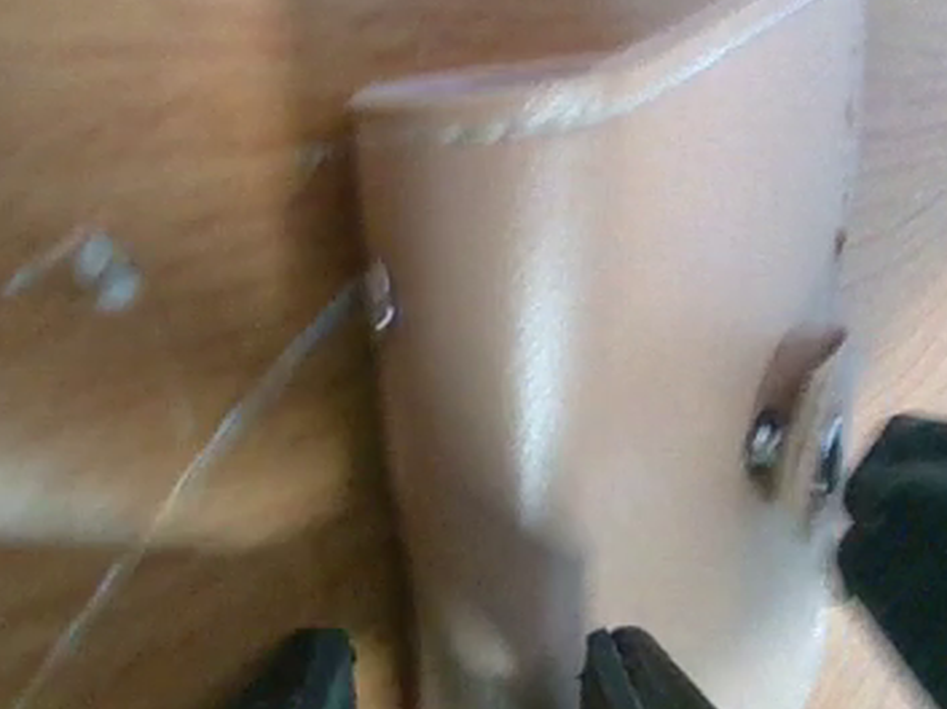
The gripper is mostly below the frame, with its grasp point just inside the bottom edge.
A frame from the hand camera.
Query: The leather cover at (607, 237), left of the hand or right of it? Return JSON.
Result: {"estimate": "right"}
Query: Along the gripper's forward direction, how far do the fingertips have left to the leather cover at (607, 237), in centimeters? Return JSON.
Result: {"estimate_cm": 0.7}
